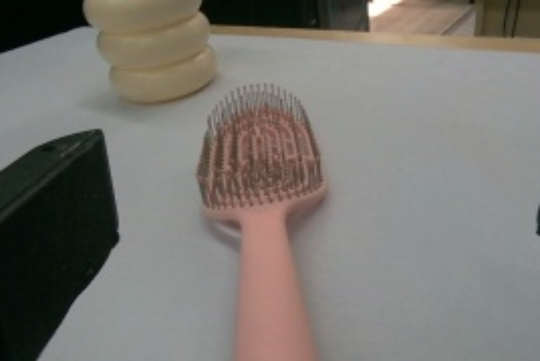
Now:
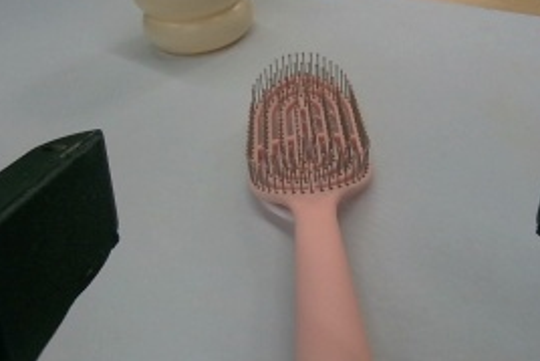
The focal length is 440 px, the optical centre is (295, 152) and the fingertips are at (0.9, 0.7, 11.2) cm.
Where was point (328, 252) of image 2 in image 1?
[273, 258]
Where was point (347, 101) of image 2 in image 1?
[301, 124]
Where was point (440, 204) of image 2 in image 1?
[397, 214]
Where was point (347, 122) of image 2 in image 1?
[301, 142]
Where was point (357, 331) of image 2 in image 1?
[301, 332]
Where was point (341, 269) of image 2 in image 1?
[286, 270]
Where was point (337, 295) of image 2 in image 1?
[280, 294]
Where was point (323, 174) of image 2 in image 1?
[274, 189]
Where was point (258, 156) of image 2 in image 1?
[211, 180]
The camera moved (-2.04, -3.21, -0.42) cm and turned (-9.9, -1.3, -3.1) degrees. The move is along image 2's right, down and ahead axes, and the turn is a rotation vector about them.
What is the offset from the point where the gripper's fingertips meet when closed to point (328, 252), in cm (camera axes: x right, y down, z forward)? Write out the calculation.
Match in image 1: (273, 258)
Lens distortion: small
Without the rotation = (273, 258) rotated by (9.9, 1.3, 3.1) degrees = (280, 179)
Disparity in y = 179 - 252 = -73 px
Pixels from centre = 179 - 152 = 27 px
Depth = (focal length * move down - pixels from centre * move ahead) / disparity = (440 * (-3.21) - 27 * (-0.42)) / (-73) = (-1412.4 - (-11.34)) / (-73) = -1401.06 / (-73) = 19.2 cm
Right of the camera = (x - centre x) * depth / focal length = (328 - 295) * 19.2 / 440 = 1.4 cm
Down from the camera = (y - centre y) * depth / focal length = (252 - 152) * 19.2 / 440 = 4.4 cm
From the fingertips = (right, down, depth) - fingertips = (1.4, 4.4, 19.2) - (0.9, 0.7, 11.2) = (0.5, 3.7, 8.0) cm
Between the fingers? no
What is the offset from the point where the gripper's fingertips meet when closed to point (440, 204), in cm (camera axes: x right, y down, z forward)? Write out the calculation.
Match in image 1: (397, 214)
Lens distortion: small
Without the rotation = (397, 214) rotated by (9.9, 1.3, 3.1) degrees = (405, 143)
Disparity in y = 143 - 204 = -61 px
Pixels from centre = 143 - 152 = -9 px
Depth = (focal length * move down - pixels from centre * move ahead) / disparity = (440 * (-3.21) - (-9) * (-0.42)) / (-61) = (-1412.4 - 3.78) / (-61) = -1416.18 / (-61) = 23.2 cm
Right of the camera = (x - centre x) * depth / focal length = (440 - 295) * 23.2 / 440 = 7.6 cm
Down from the camera = (y - centre y) * depth / focal length = (204 - 152) * 23.2 / 440 = 2.7 cm
From the fingertips = (right, down, depth) - fingertips = (7.6, 2.7, 23.2) - (0.9, 0.7, 11.2) = (6.7, 2.0, 12.0) cm
Between the fingers? no
